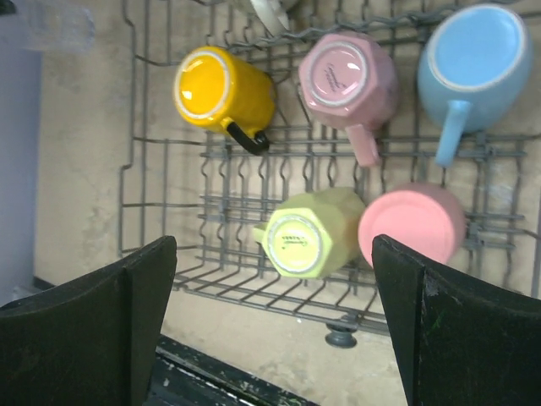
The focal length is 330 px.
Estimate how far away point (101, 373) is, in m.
0.087
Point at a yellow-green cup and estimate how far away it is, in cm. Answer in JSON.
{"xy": [308, 233], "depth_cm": 26.6}
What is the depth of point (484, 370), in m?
0.069
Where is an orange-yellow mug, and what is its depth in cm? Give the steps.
Position in the image: (211, 85)
Edges: (175, 75), (275, 109)
Size in pixels = √((275 - 175)² + (109 - 75)²) = 106 px
Physical size ≈ 11.7 cm
Depth = focal length · physical size / size in pixels = 330 · 11.7 / 106 = 36.4 cm
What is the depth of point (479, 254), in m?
0.318
